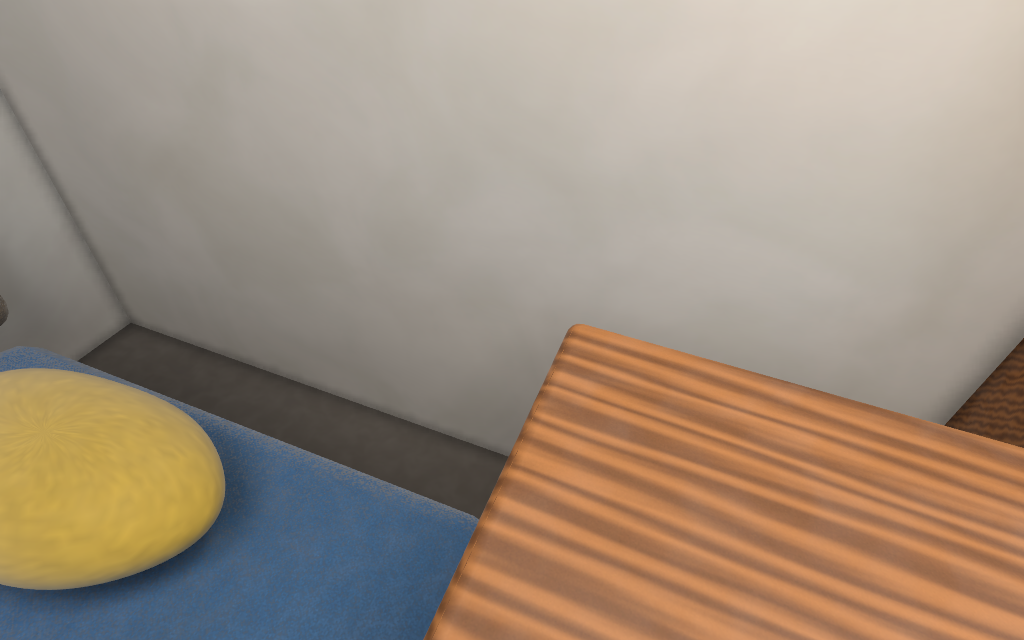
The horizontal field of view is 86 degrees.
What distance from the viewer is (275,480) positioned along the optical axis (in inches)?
35.54

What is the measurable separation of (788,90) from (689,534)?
552mm

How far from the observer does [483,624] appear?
336 millimetres

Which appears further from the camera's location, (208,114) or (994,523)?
(208,114)

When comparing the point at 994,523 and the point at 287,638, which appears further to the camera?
the point at 287,638

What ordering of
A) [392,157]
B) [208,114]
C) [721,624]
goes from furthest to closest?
[208,114], [392,157], [721,624]

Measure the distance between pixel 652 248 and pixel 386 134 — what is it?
475 millimetres

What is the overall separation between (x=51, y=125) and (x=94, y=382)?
0.76 meters

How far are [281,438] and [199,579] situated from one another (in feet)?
2.03

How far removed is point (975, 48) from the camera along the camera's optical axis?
57.9 centimetres

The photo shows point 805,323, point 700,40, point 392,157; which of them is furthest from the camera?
point 392,157

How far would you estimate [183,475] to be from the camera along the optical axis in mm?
743

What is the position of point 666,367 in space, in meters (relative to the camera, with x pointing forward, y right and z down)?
(0.506, 0.142, 0.044)

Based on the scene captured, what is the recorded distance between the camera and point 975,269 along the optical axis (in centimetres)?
71.2

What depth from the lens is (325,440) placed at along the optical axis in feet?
4.53

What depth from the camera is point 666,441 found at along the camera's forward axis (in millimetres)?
444

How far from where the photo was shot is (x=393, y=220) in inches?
40.42

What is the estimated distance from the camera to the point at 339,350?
1354mm

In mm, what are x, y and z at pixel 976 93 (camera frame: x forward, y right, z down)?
(602, 508, -248)

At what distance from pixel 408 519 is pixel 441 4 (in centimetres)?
75.5

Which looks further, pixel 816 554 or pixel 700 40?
pixel 700 40

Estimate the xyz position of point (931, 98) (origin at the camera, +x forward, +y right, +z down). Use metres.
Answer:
(0.619, 0.472, -0.249)

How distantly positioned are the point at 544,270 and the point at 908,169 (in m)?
0.53
